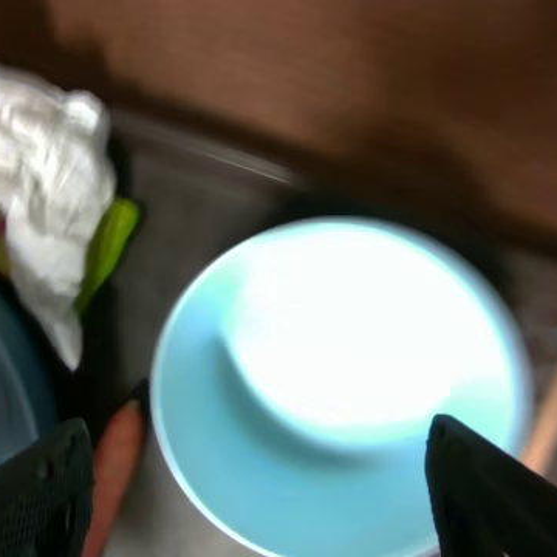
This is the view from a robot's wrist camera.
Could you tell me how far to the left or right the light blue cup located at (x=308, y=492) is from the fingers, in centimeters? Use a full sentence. Lining my fingers up with the light blue cup located at (x=308, y=492) takes a sideways move of 2.4 cm right.
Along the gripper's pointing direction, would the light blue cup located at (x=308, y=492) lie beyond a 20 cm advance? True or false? false
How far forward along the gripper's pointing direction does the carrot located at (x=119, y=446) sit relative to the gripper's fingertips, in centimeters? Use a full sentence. The approach-axis offset between the TCP and the carrot located at (x=119, y=446) is 8.9 cm.
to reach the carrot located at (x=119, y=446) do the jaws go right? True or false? false
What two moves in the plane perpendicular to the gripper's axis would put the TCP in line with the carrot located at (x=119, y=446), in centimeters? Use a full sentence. The sideways and vertical offset from the gripper's axis to the carrot located at (x=119, y=446) is 5.4 cm left and 8.1 cm down.
